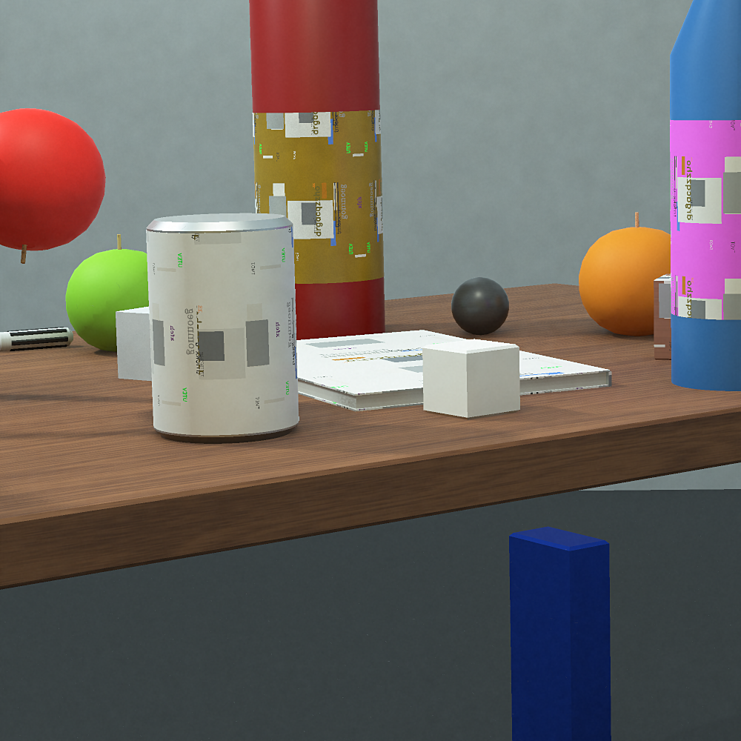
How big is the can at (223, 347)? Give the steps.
Actual size: about 11.6 cm
Edges: (219, 213), (227, 443)
Apparent size = sqrt((227 - 219)^2 + (443 - 213)^2) = 230 px
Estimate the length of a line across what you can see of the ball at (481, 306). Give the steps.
Actual size: about 3.9 cm
Edges: (451, 306), (508, 306)
Apparent size = 508 - 451 = 57 px
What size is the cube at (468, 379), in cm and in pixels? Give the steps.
Actual size: about 5.1 cm
Edges: (423, 380), (519, 378)
Apparent size = sqrt((519 - 423)^2 + (380 - 378)^2) = 96 px
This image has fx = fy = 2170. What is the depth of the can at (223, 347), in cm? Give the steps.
Distance = focal length * actual size / apparent size = 2170 * 11.6 / 230 = 109.4 cm
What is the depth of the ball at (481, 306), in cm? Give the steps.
Distance = focal length * actual size / apparent size = 2170 * 3.9 / 57 = 148.5 cm
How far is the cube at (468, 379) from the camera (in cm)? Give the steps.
Distance = focal length * actual size / apparent size = 2170 * 5.1 / 96 = 115.3 cm
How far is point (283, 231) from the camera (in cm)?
107.7
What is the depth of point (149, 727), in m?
3.054
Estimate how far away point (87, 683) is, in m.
3.282
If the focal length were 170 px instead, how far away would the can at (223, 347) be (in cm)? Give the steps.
Distance = focal length * actual size / apparent size = 170 * 11.6 / 230 = 8.6 cm
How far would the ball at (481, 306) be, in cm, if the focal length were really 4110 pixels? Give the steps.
Distance = focal length * actual size / apparent size = 4110 * 3.9 / 57 = 281.2 cm
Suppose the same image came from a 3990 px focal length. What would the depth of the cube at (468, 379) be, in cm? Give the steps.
Distance = focal length * actual size / apparent size = 3990 * 5.1 / 96 = 212.0 cm
